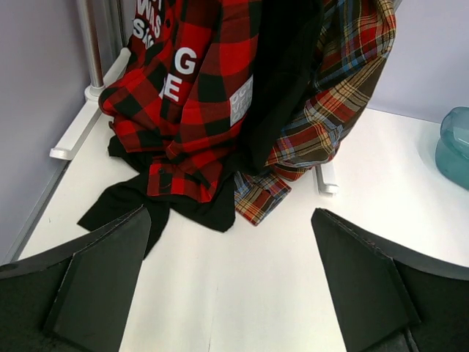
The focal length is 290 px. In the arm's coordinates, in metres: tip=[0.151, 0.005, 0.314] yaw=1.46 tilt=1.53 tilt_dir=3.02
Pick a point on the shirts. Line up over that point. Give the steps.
Shirts: pixel (198, 95)
Going straight down, the gripper lands at: (191, 329)
Offset right in the picture ≈ -0.029 m (measured in the arm's xy plane; from this camera angle, the point appears right of the landing spot)
Offset up in the picture ≈ 0.226 m
Picture right, in the arm's axes = (cos(yaw), sin(yaw)) = (cos(1.46), sin(1.46)) = (0.111, 0.994)
Picture up, in the arm's axes = (-sin(yaw), cos(yaw)) = (-0.994, 0.111)
Move = offset right × picture right + offset up × picture up = -0.029 × (0.111, 0.994) + 0.226 × (-0.994, 0.111) = (-0.228, -0.004) m
Goal = tip + move = (0.151, 0.005) + (-0.228, -0.004) = (-0.077, 0.001) m
Distance to move = √((-0.228)² + (-0.004)²) = 0.228 m
Lined up before the move (within 0.02 m)? 0.228 ≥ 0.02, so no
